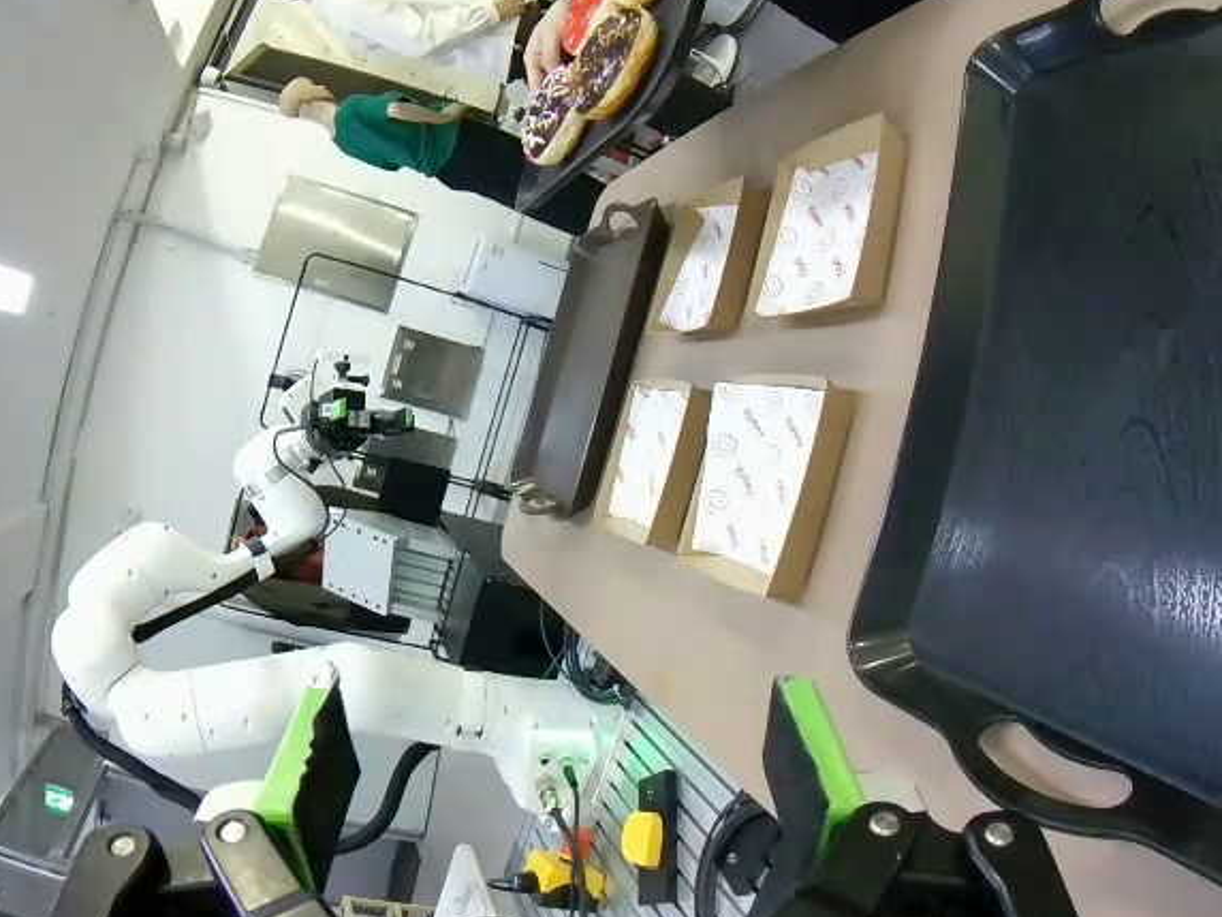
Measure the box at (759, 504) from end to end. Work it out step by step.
Real span ≈ 15.1 cm
Opposite edges: (740, 588), (789, 376)
Span in pixels = √((789 − 740)² + (588 − 376)²) = 218 px
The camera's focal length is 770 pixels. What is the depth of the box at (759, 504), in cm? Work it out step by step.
Depth = focal length × real span / span in pixels = 770 × 15.1 / 218 = 53.3 cm
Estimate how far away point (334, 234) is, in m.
4.083
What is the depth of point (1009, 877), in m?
0.081
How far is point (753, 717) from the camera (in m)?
0.492
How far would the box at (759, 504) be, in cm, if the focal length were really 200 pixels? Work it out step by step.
Depth = focal length × real span / span in pixels = 200 × 15.1 / 218 = 13.9 cm
